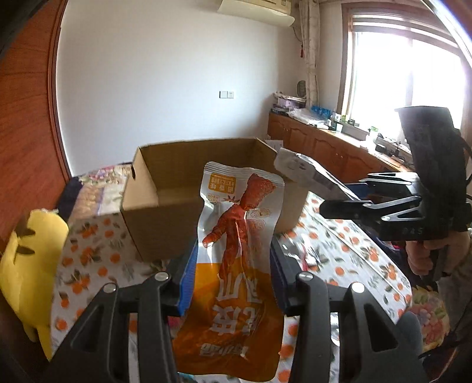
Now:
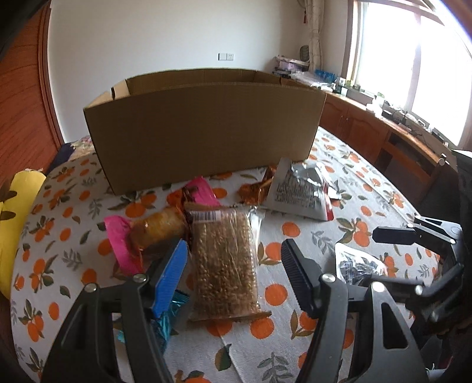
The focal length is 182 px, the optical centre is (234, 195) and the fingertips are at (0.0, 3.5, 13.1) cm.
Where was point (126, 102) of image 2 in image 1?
[155, 209]
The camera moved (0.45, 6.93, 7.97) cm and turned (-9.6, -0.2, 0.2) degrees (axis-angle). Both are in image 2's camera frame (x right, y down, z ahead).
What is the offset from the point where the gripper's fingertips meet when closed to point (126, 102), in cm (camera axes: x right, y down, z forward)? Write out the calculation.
Match in image 1: (155, 209)
Lens distortion: too large to triangulate
Depth by eye: about 13.1 cm
Right of the camera: about -10.2 cm
Down from the camera: about -8.7 cm
Offset = (right, down, depth) - fingertips = (-10.2, -8.7, 13.1) - (0.0, 3.5, 13.1) = (-10.2, -12.2, 0.0) cm
Between the fingers? no
